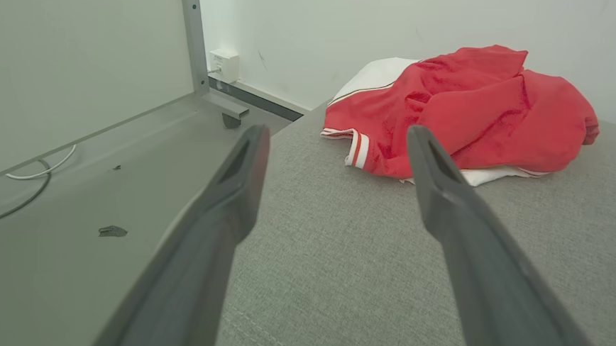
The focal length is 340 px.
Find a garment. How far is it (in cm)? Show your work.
Position in the image: (509, 117)
Endpoints: (325, 137), (586, 100)
Apparent size = sqrt((586 - 325)^2 + (137 - 100)^2) = 264 px
Real size: about 26.1 cm
Depth = focal length * real size / apparent size = 340 * 26.1 / 264 = 33.6 cm
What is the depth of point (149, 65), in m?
0.89
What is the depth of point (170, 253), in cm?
6.6
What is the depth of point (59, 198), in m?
0.74
